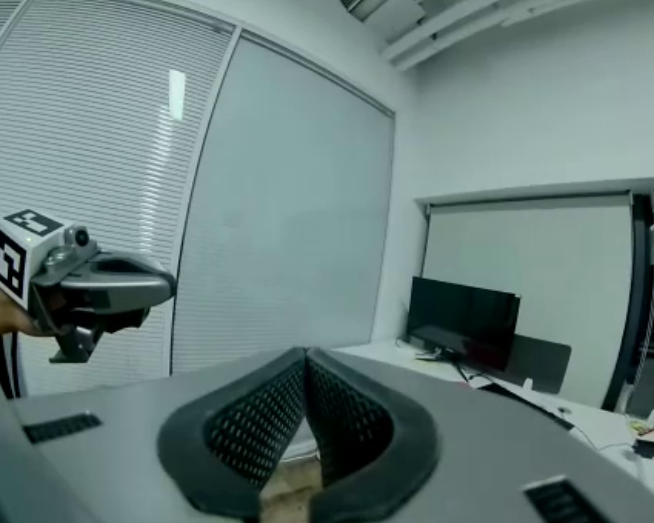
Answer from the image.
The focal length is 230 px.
Please report the distance between the lens and pixel (154, 71).
A) 3.3 feet
B) 2.2 feet
C) 1.5 feet
D) 4.9 feet

B

Please report the distance between the lens and pixel (425, 39).
A) 2.3 feet
B) 4.0 feet
C) 1.3 feet
D) 0.7 feet

B

Please report the distance between the lens and pixel (273, 183).
A) 1.8 feet
B) 3.5 feet

B

